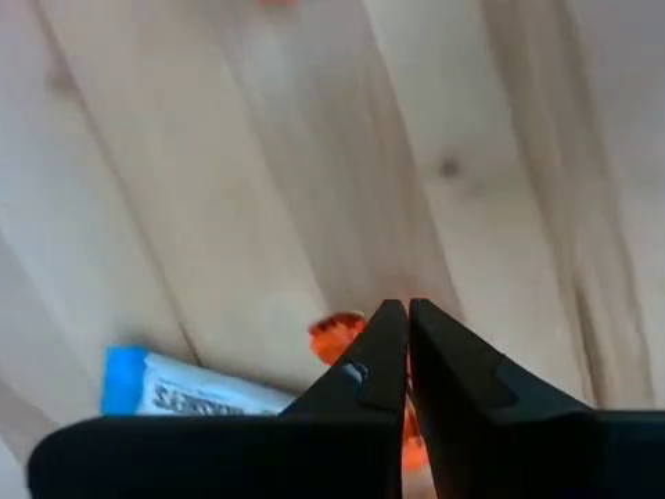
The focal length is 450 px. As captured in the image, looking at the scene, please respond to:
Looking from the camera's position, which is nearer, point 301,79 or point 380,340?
point 380,340

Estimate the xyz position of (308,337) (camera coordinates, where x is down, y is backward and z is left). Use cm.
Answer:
(3.1, -15.9, 0.8)

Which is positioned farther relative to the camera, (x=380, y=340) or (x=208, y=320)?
(x=208, y=320)

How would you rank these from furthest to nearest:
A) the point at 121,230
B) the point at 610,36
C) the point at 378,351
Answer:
the point at 121,230 → the point at 610,36 → the point at 378,351

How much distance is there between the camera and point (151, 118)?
0.141 meters

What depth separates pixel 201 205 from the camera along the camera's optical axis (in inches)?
5.84

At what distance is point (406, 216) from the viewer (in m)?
0.144

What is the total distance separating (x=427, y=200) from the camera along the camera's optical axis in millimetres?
142

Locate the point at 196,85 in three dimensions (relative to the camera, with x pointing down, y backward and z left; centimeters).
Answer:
(-4.9, -13.7, 4.0)

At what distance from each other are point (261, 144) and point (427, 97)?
52 millimetres

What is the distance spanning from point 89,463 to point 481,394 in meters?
0.047

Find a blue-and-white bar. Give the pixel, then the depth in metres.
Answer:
(183,395), 0.160 metres

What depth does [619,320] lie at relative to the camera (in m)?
0.149

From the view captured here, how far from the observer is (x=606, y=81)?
12.7 centimetres

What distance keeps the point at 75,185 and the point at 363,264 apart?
95mm

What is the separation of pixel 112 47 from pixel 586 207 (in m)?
0.152

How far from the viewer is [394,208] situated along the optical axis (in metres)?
0.144

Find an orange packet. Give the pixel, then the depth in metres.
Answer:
(335, 333), 0.153 metres

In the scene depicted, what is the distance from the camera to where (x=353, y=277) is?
5.97 inches
